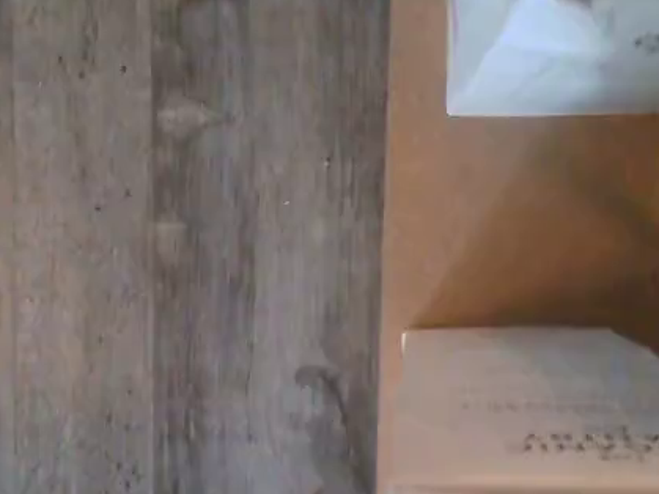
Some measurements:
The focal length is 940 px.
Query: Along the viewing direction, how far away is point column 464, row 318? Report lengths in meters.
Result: roughly 0.305 meters
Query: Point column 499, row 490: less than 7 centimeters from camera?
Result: no
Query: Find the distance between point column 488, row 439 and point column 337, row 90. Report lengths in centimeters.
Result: roughly 24.8 centimeters
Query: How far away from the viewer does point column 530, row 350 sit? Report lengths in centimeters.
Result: roughly 24.6 centimeters
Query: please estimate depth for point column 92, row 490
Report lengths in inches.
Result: roughly 15.2 inches
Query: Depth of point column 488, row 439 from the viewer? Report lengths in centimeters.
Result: roughly 14.4 centimeters
